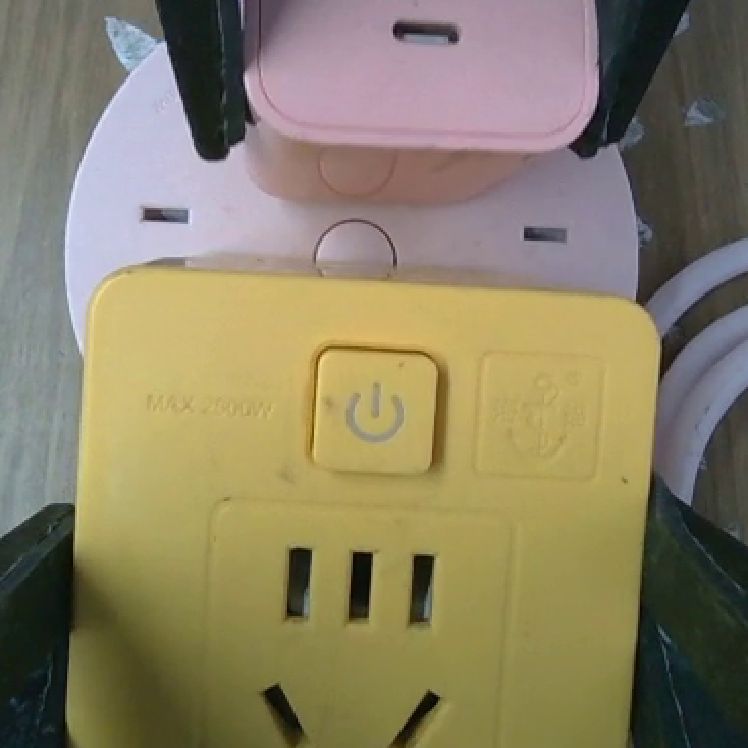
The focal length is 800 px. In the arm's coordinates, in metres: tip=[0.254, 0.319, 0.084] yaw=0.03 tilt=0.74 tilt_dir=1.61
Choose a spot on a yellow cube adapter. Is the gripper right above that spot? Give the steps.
Yellow cube adapter: at (361, 500)
Going straight down, the gripper lands at: (353, 542)
Gap right in the image ≈ 0.001 m
Gap up in the image ≈ 0.005 m
Image right, in the arm's axes = (cos(yaw), sin(yaw)) = (cos(0.03), sin(0.03)) = (1.000, 0.030)
Image up, in the arm's axes = (-sin(yaw), cos(yaw)) = (-0.030, 1.000)
Move = gap right × image right + gap up × image up = 0.001 × (1.000, 0.030) + 0.005 × (-0.030, 1.000) = (0.001, 0.005) m
Target = tip + move = (0.254, 0.319) + (0.001, 0.005) = (0.255, 0.324) m
Length of the move = √(0.001² + 0.005²) = 0.005 m
Lined up (within 0.02 m)? 0.005 < 0.02, so yes
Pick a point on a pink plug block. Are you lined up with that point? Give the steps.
Pink plug block: at (420, 51)
Going straight down, the gripper lands at: (353, 542)
Gap right in the image ≈ 0.009 m
Gap up in the image ≈ 0.055 m
Image right, in the arm's axes = (cos(yaw), sin(yaw)) = (cos(0.03), sin(0.03)) = (1.000, 0.030)
Image up, in the arm's axes = (-sin(yaw), cos(yaw)) = (-0.030, 1.000)
Move = gap right × image right + gap up × image up = 0.009 × (1.000, 0.030) + 0.055 × (-0.030, 1.000) = (0.007, 0.055) m
Target = tip + move = (0.254, 0.319) + (0.007, 0.055) = (0.261, 0.374) m
Length of the move = √(0.007² + 0.055²) = 0.055 m
Lined up (within 0.02 m)? 0.055 ≥ 0.02, so no
